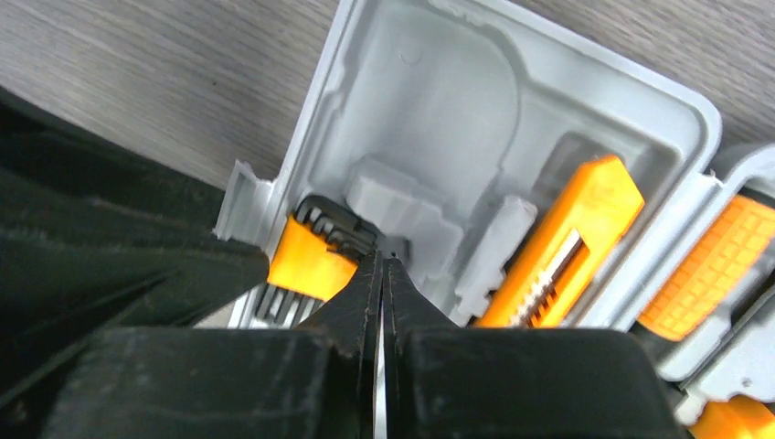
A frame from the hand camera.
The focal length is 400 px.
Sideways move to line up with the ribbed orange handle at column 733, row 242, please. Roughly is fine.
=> 11cm to the right.
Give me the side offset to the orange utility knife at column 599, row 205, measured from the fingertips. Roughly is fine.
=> 7cm to the right.
